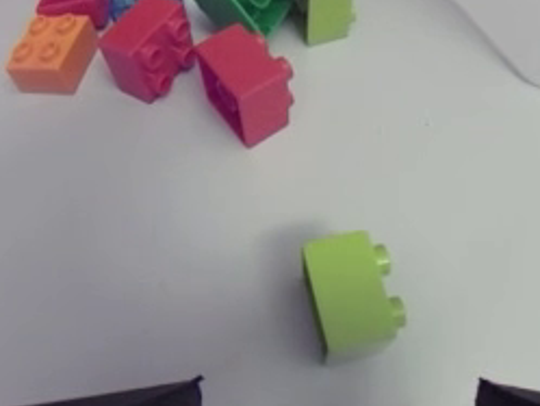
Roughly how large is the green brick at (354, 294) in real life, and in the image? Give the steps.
Actual size ≈ 3.3 cm
Edges: (341, 235), (368, 352)
Size in pixels = sqrt((368 - 341)^2 + (352 - 235)^2) = 120 px
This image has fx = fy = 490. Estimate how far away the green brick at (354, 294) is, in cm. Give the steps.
Depth = focal length * actual size / size in pixels = 490 * 3.3 / 120 = 13.5 cm
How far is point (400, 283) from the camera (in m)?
0.17
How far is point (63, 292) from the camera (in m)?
0.16
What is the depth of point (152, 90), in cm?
17.6
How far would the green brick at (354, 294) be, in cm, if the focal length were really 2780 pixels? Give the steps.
Depth = focal length * actual size / size in pixels = 2780 * 3.3 / 120 = 76.5 cm
